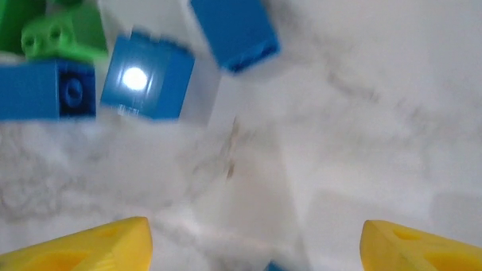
Operator: Sorting the blue four-stud lego at (56, 89) and the blue brick at (231, 13) by pixel row counted from the top, largest first, which ends up first in the list: the blue four-stud lego at (56, 89) or the blue brick at (231, 13)?
Robot: the blue four-stud lego
Operator: After img = np.fliplr(img), which side of the blue four-stud lego at (56, 89) is the blue brick at (231, 13) on, left or right?
Robot: left
Operator: To nudge the blue four-stud lego at (56, 89) with the gripper, which way should the gripper head, left or right, from the camera's view?
Robot: left
